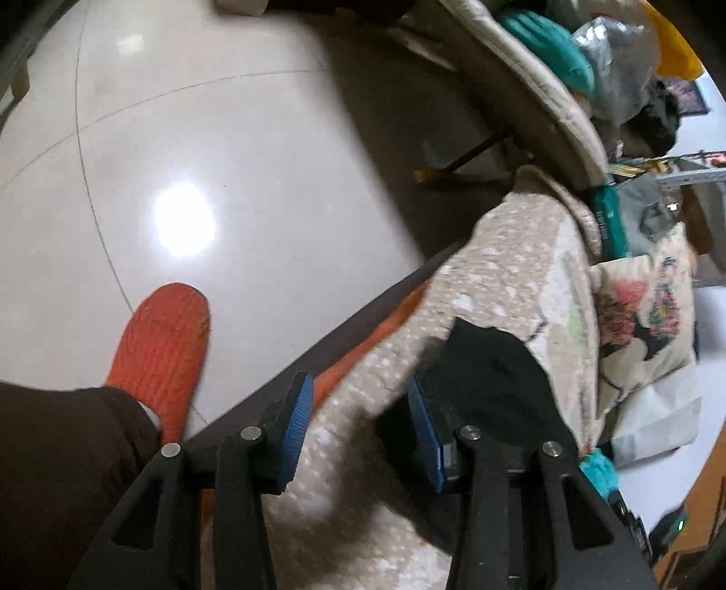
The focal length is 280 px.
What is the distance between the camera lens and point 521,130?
37.3cm

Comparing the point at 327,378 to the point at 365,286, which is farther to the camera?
the point at 365,286

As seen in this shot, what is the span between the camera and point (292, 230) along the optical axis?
0.474 meters

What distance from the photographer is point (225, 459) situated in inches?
2.46

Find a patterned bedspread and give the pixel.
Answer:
(508, 272)

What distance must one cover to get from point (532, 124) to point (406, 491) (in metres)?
0.534

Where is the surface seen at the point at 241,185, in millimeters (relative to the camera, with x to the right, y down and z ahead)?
(-211, -209, 422)

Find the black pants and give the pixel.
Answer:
[495,363]

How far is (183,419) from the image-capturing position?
0.260 meters

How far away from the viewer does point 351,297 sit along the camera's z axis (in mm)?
531

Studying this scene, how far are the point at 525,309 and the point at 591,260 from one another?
0.399 m

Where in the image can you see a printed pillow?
[645, 318]

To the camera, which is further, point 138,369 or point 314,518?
point 138,369

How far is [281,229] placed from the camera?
18.20 inches

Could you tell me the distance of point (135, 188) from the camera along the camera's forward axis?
313 millimetres

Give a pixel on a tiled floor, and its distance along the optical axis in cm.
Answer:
(204, 159), 38.2 cm

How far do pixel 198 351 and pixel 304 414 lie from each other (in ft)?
0.855

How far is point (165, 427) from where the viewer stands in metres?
0.229

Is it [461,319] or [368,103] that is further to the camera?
[368,103]

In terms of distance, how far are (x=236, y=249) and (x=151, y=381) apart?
25.3cm

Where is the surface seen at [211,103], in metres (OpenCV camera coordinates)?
(-0.296, -0.396, 0.380)
